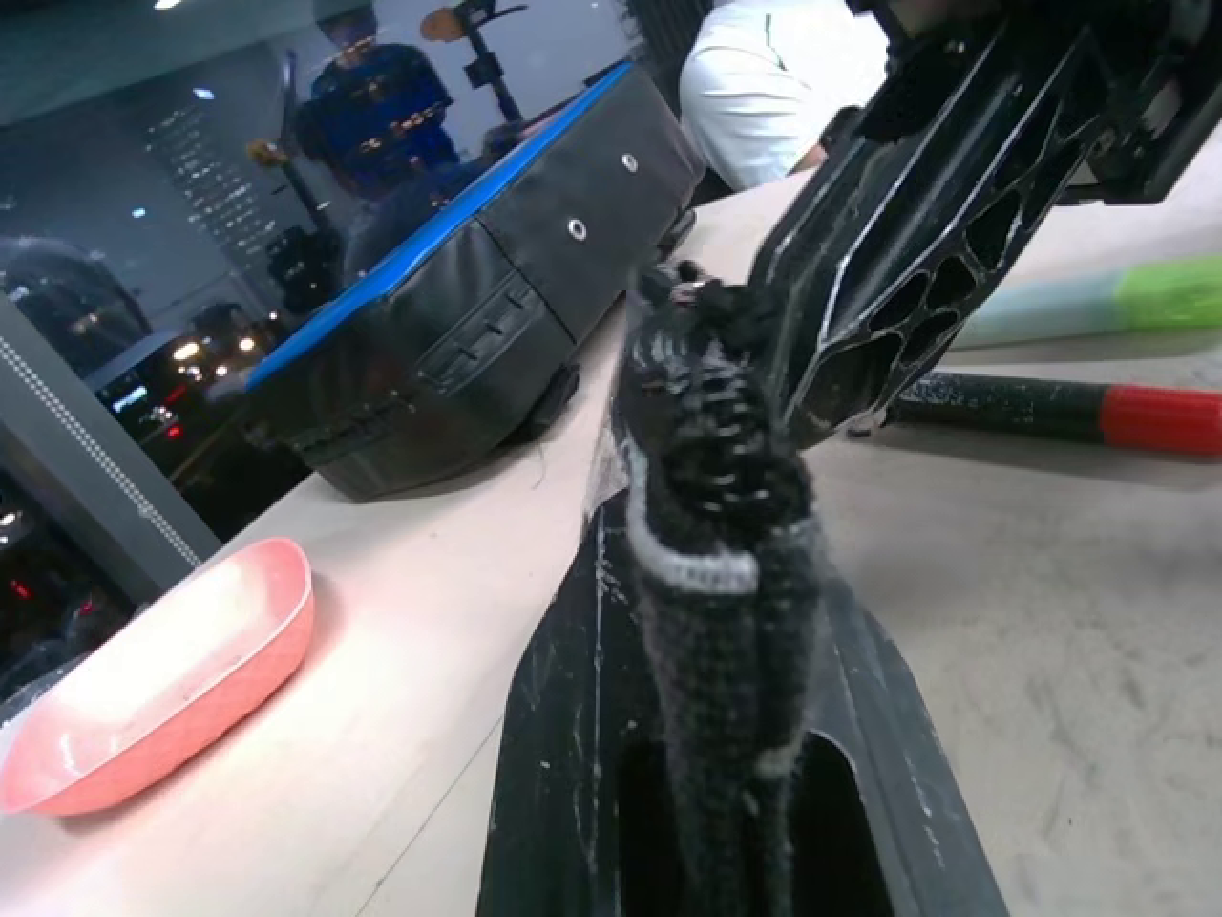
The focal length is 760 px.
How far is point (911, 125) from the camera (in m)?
0.106
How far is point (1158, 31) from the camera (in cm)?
10.3
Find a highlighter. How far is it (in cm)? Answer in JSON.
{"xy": [1125, 297], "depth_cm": 26.0}
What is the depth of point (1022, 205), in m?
0.107
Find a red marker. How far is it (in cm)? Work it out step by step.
Position in the image: (1068, 407)
Endpoints: (1055, 438), (1060, 381)
Apparent size = sqrt((1060 - 1055)^2 + (438 - 381)^2) = 57 px
Actual size ≈ 1.8 cm
Distance from the camera = focal length * actual size / apparent size = 760 * 1.8 / 57 = 24.0 cm
